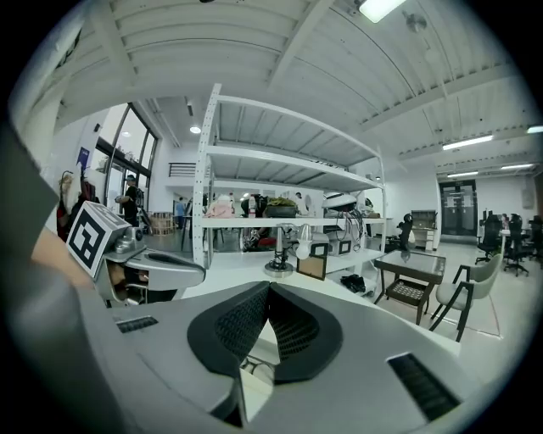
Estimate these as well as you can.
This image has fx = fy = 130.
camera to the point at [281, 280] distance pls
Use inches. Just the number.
20.8
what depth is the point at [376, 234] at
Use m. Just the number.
4.064
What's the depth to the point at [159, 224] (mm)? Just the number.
3693
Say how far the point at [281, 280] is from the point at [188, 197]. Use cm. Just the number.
625.4
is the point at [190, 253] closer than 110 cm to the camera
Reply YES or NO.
NO.
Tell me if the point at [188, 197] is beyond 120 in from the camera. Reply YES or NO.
YES.
